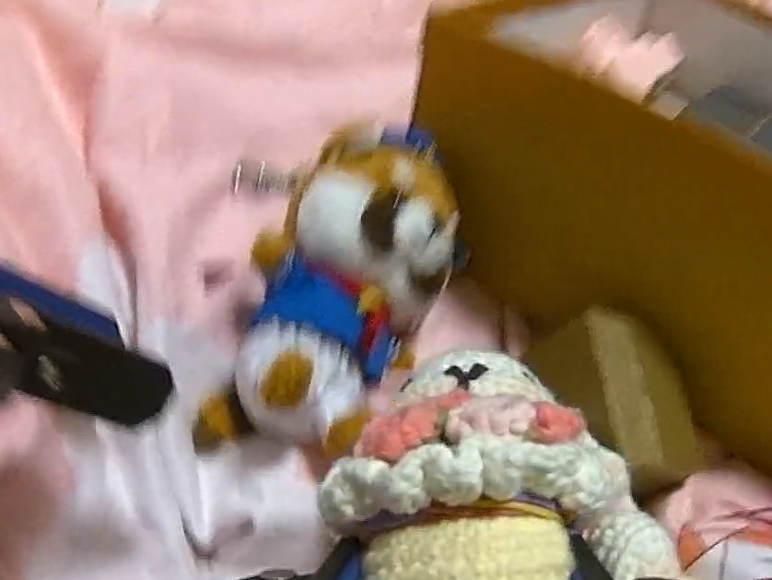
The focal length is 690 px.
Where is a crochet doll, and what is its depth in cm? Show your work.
Pixel: (358, 263)
Edge pixels: (253, 257), (403, 343)
Apparent size = sqrt((403 - 253)^2 + (343 - 257)^2) = 173 px
True size: about 6.4 cm
Depth = focal length * true size / apparent size = 690 * 6.4 / 173 = 25.5 cm
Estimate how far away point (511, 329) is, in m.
0.302
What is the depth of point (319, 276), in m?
0.232
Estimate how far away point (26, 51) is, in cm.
23.4
